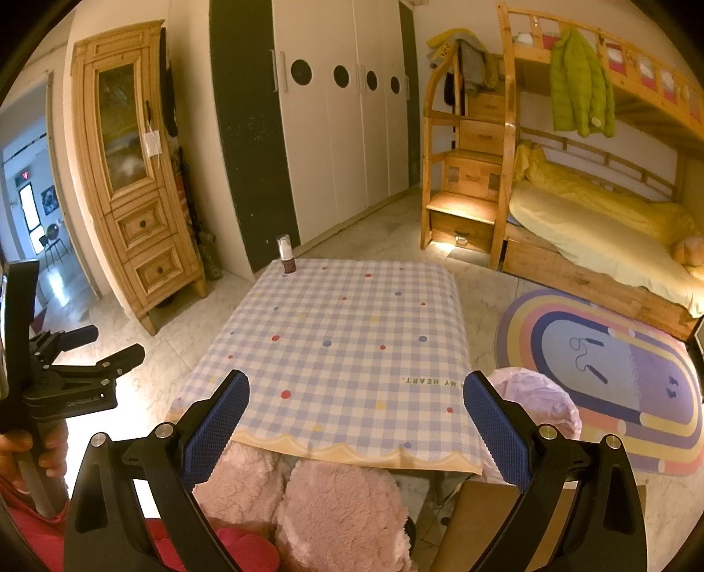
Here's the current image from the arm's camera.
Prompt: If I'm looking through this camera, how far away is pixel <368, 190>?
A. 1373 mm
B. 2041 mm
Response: B

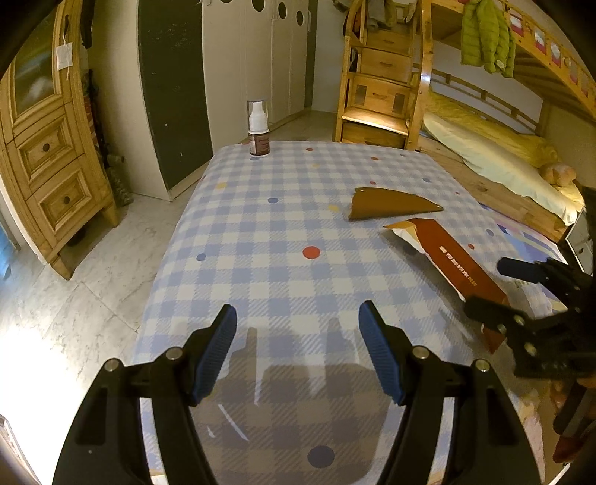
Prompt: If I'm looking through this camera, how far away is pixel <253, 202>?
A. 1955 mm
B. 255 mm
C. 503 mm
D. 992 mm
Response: B

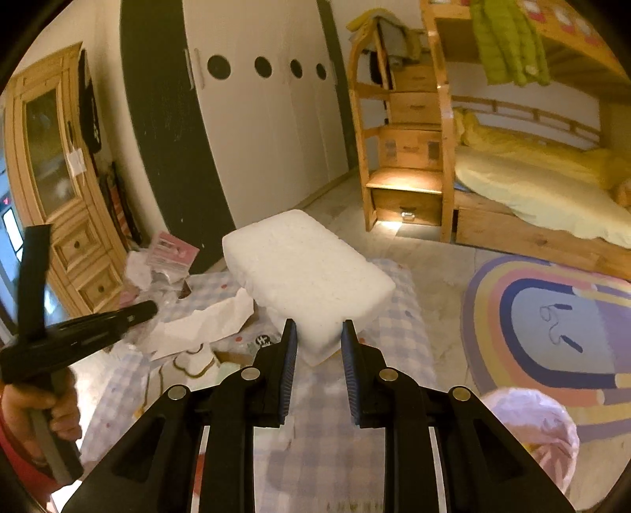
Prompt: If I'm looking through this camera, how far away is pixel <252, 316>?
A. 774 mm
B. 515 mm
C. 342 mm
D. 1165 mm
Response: C

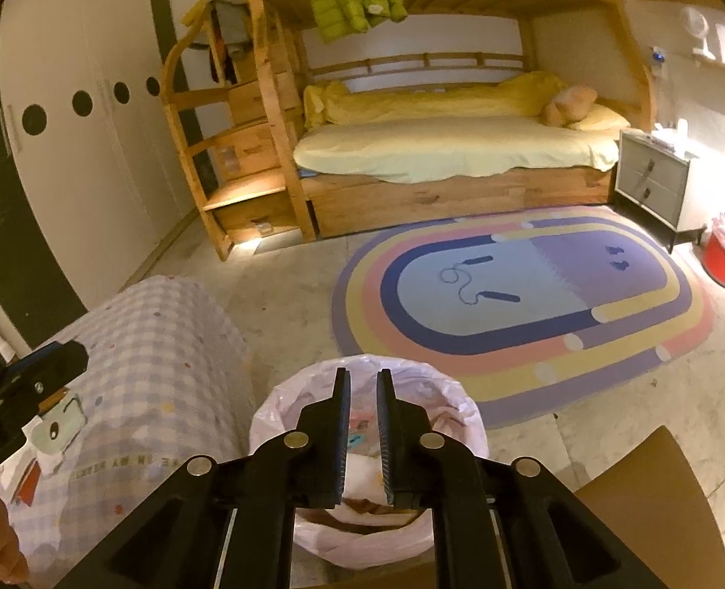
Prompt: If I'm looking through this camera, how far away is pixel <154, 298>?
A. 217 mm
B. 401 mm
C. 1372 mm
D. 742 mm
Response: B

